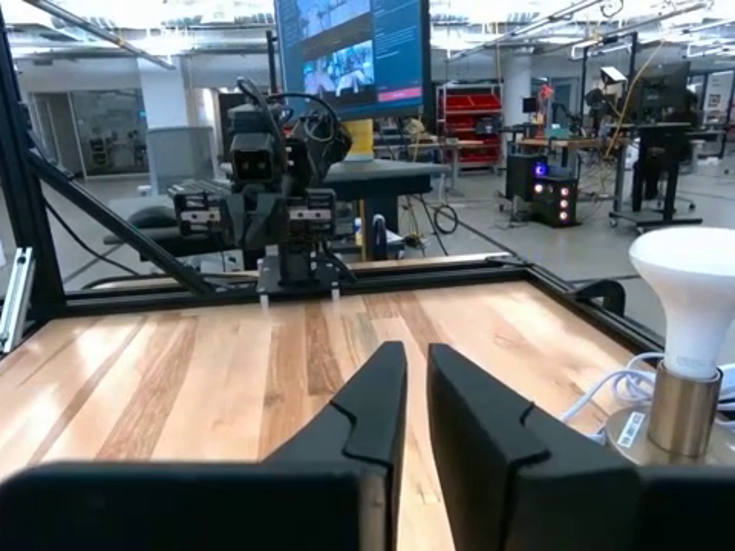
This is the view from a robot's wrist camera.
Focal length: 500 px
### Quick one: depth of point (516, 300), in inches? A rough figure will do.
about 29 in

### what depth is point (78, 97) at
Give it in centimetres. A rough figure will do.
about 503 cm

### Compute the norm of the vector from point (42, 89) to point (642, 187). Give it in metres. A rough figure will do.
about 5.96 m

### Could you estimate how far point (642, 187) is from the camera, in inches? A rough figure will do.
about 184 in

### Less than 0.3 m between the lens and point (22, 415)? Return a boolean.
false

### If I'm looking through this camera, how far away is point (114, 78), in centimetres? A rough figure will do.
about 505 cm

